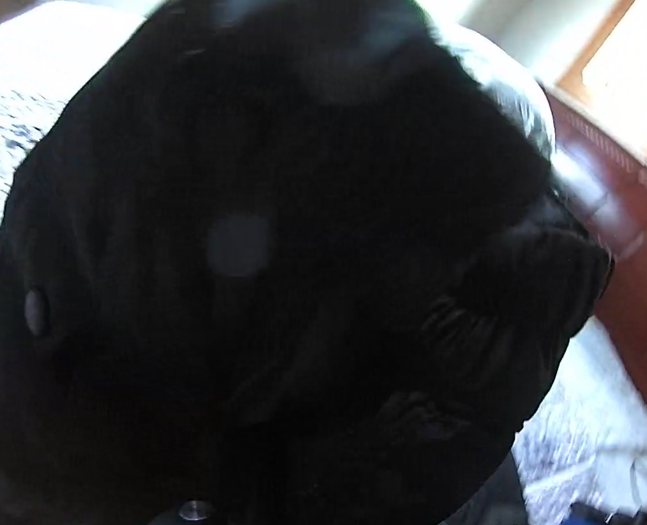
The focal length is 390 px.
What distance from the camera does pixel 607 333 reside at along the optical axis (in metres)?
1.08

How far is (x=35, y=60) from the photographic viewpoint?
592 millimetres

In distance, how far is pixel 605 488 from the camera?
1.500ft

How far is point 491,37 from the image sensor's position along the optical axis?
6.198ft

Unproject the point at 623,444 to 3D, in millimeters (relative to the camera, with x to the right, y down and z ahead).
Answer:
(680, 358, 609)

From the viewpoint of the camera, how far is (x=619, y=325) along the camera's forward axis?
105.4cm

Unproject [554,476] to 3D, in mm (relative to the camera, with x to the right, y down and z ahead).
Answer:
(321, 269, 404)

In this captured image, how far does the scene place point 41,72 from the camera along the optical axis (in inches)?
22.37

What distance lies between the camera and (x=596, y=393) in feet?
2.27

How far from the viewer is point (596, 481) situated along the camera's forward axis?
1.468ft

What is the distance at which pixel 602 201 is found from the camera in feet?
4.12
